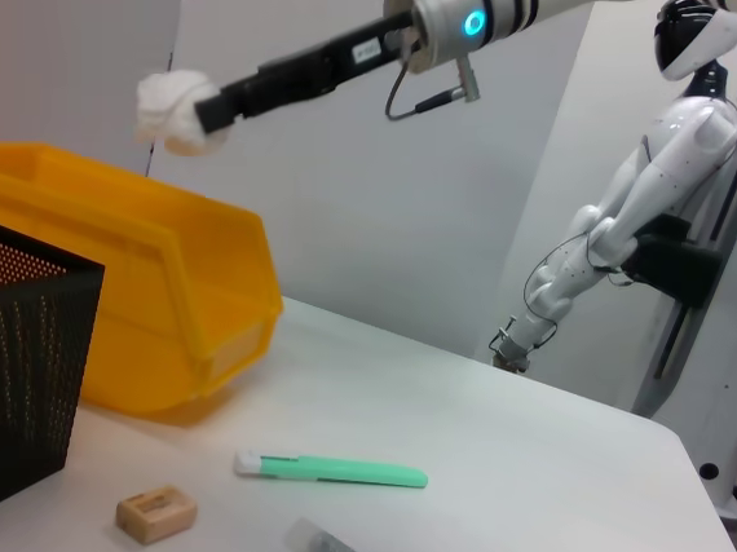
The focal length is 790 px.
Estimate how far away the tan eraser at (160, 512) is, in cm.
36.9
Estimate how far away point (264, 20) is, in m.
0.821
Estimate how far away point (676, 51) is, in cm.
190.9
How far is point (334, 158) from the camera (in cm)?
83.2
